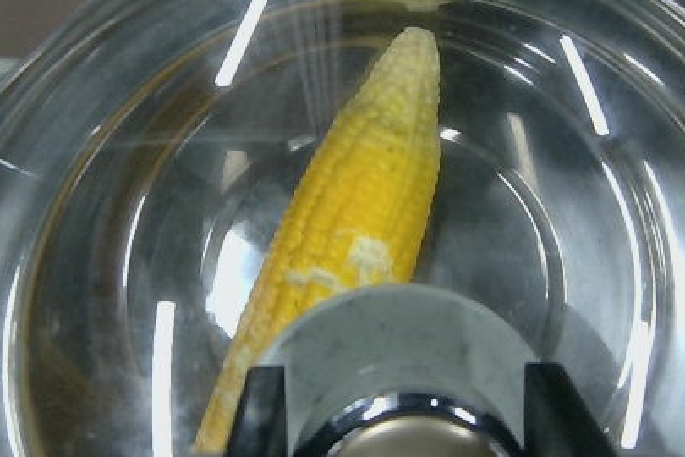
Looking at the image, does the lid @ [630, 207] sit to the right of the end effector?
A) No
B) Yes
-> B
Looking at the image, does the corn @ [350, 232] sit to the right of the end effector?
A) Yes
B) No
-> B
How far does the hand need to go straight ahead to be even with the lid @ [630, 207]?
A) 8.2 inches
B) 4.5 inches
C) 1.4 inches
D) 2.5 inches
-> B
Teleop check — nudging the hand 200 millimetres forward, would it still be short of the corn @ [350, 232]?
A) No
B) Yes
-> A
